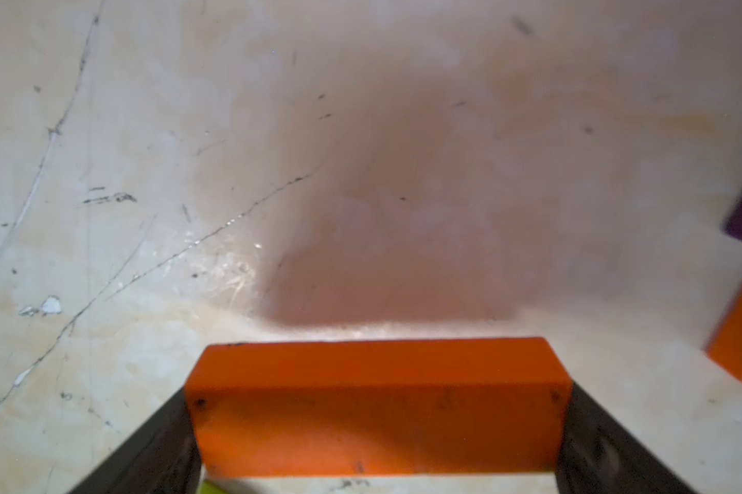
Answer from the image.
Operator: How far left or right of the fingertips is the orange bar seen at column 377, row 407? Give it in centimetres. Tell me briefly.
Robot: For the orange bar seen at column 377, row 407: 0.3 cm to the right.
